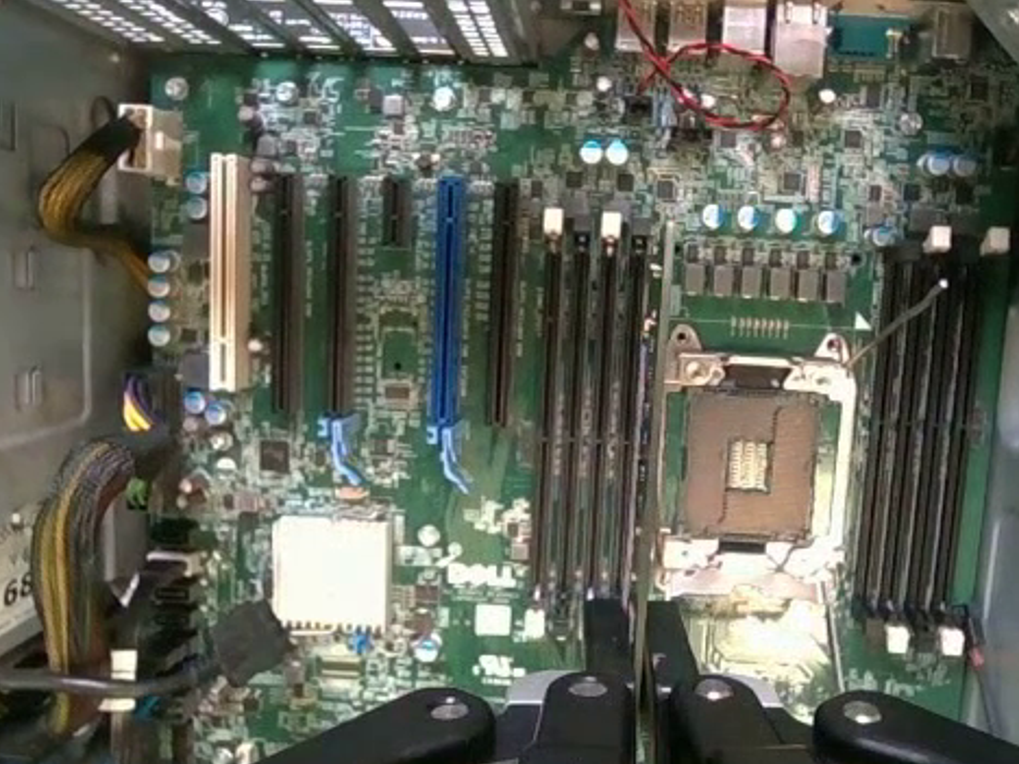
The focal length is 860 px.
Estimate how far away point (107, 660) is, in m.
0.276
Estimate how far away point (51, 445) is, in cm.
28.4
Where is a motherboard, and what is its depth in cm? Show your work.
Location: (514, 342)
Edges: (178, 415), (999, 362)
Apparent span = √((999 - 178)² + (415 - 362)²) = 823 px
Actual span ≈ 31.3 cm
Depth = focal length · actual span / apparent span = 860 · 31.3 / 823 = 32.7 cm
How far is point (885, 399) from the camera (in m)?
0.319
